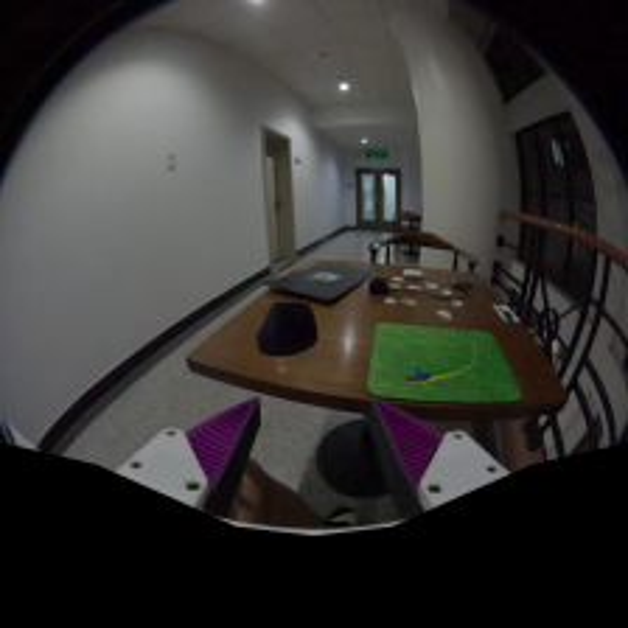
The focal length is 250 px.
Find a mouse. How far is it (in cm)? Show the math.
Location: (287, 329)
Edge pixels: (262, 329), (315, 329)
Apparent size = 315 - 262 = 53 px
True size ≈ 9.3 cm
Distance from the camera = focal length · true size / apparent size = 250 · 9.3 / 53 = 43.9 cm
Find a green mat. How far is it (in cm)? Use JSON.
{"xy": [444, 360], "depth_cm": 36.4}
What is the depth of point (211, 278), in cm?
228.6
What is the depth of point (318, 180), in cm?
454.1
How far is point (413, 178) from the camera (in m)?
5.676
